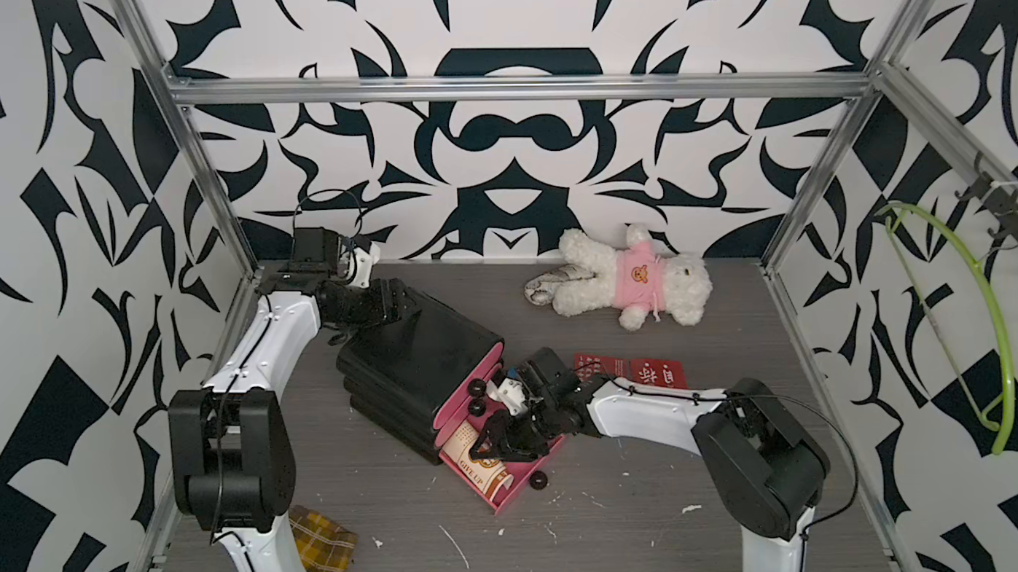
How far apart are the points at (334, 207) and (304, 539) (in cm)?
64.8
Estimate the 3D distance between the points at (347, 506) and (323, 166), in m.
0.633
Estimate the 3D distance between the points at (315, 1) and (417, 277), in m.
0.571
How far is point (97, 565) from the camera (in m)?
0.790
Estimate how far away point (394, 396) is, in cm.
82.3
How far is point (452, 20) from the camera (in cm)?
87.4
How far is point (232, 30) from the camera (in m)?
0.882
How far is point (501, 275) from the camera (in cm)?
122.2
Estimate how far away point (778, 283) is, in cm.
126.4
